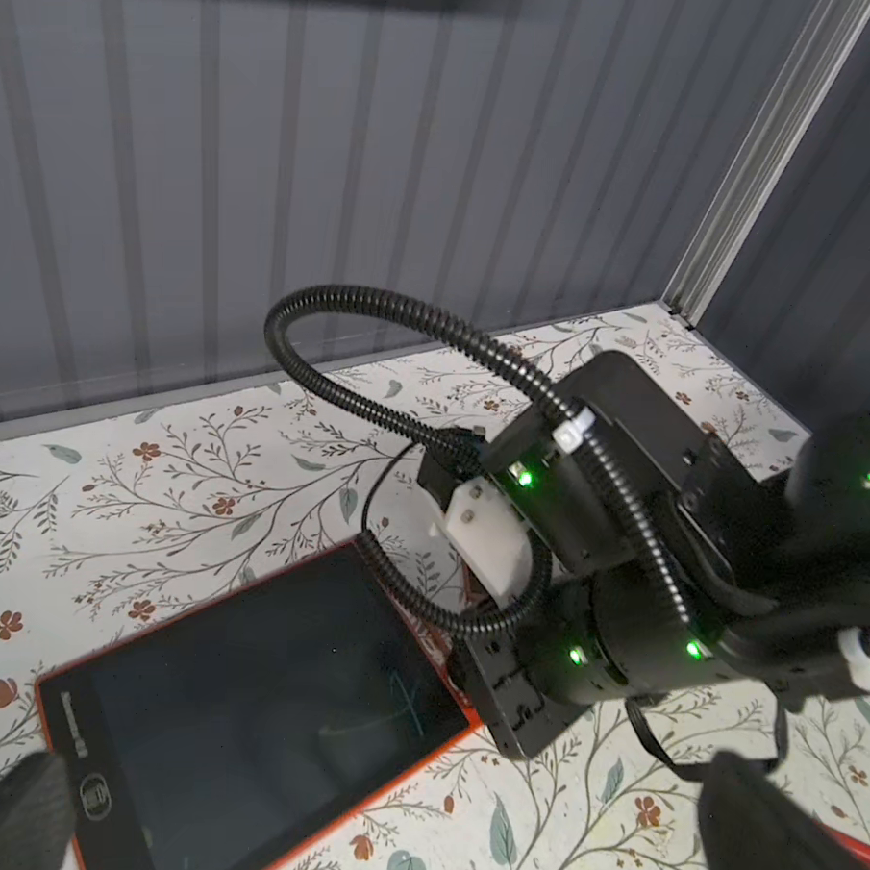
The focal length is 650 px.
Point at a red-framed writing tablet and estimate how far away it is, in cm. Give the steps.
Pixel: (256, 740)
Endpoints: (152, 626), (297, 853)
Apparent size = √((297 - 152)² + (853 - 626)²) = 269 px
Real size ≈ 14.3 cm
Depth = focal length × real size / apparent size = 650 × 14.3 / 269 = 34.6 cm
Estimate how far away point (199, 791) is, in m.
0.336
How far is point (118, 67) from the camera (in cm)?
39.1
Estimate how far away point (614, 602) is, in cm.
24.5
